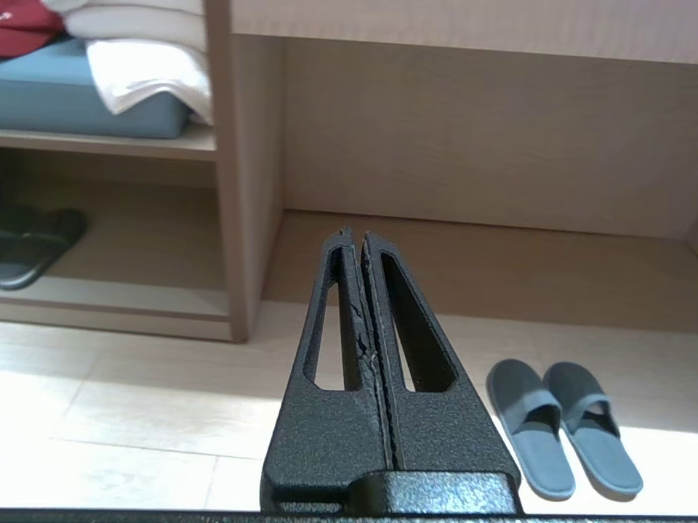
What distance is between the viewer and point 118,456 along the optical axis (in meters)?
0.756

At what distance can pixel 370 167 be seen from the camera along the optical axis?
1.292 m

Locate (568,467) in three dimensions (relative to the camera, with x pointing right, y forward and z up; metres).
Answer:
(0.366, 0.801, -0.345)

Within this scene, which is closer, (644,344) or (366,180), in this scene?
(644,344)

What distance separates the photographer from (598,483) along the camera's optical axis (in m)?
0.790

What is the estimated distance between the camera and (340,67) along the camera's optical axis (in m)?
1.148

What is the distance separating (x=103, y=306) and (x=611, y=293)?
117.3cm

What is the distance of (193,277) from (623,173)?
1130mm

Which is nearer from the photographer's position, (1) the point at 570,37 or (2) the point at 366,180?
(1) the point at 570,37

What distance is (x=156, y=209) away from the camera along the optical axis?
3.946ft

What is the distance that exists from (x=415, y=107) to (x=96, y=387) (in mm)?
962

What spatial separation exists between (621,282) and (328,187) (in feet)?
2.631

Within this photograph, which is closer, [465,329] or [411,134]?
[465,329]

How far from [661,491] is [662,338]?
0.397 metres

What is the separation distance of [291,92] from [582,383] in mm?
923

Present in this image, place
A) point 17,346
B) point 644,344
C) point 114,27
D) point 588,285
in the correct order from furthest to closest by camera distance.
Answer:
point 588,285
point 644,344
point 17,346
point 114,27

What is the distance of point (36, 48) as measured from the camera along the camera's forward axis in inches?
29.06

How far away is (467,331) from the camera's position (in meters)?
1.051

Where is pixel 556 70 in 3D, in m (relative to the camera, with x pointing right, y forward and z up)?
(0.493, 1.140, 0.455)

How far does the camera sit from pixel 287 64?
1.145 m

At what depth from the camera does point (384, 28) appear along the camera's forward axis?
60.9cm

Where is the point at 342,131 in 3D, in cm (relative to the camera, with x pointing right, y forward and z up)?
(-2.0, 123.9, 34.3)

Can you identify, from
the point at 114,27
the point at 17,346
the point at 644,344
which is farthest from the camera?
the point at 644,344
